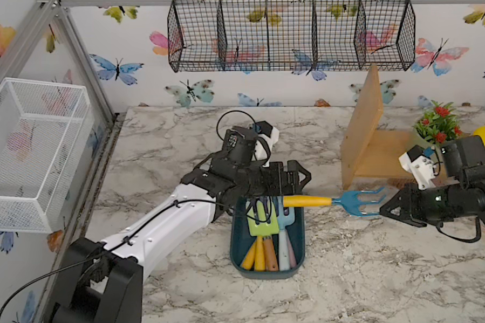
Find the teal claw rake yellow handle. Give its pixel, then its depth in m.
(259, 245), 0.919 m
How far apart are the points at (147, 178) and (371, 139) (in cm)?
59.9
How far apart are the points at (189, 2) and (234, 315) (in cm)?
70.9
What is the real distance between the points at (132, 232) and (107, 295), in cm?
8.7
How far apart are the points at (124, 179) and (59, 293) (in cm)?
64.7
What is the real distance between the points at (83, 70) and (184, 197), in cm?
70.0
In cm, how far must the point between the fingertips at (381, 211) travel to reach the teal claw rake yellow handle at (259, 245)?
28.9
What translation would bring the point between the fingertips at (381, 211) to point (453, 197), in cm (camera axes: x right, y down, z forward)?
8.5, -4.2, -13.7
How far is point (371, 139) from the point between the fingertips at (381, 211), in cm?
16.9
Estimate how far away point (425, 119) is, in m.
0.953
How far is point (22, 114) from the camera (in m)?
0.814
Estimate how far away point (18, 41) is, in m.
0.827
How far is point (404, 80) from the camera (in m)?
1.196
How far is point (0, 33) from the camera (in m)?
0.822
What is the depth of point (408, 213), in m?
0.691
